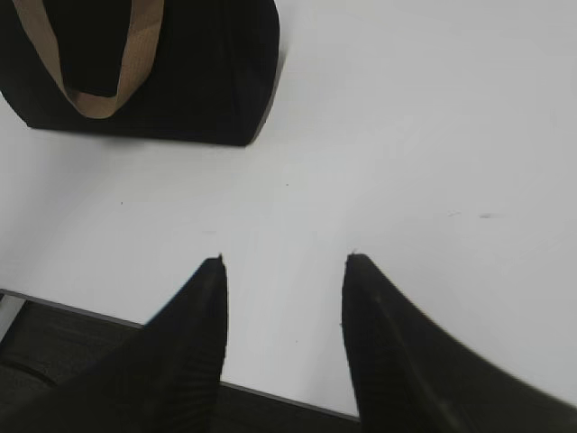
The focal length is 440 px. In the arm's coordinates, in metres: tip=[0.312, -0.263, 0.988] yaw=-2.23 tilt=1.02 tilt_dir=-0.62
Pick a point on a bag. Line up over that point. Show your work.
Bag: pixel (181, 69)
Going straight down, the gripper lands at: (302, 414)
Offset right in the picture ~ -0.088 m
Offset up in the picture ~ 0.241 m
Picture right, in the arm's axes = (cos(yaw), sin(yaw)) = (cos(-2.23), sin(-2.23)) = (-0.612, -0.790)
Picture up, in the arm's axes = (-sin(yaw), cos(yaw)) = (0.790, -0.612)
Move = offset right * picture right + offset up * picture up = -0.088 * (-0.612, -0.790) + 0.241 * (0.790, -0.612) = (0.244, -0.078) m
Goal = tip + move = (0.312, -0.263) + (0.244, -0.078) = (0.556, -0.341) m
Distance to move = sqrt(0.244**2 + (-0.078)**2) = 0.256 m
Lined up to begin with (within 0.02 m)? 0.256 >= 0.02, so no
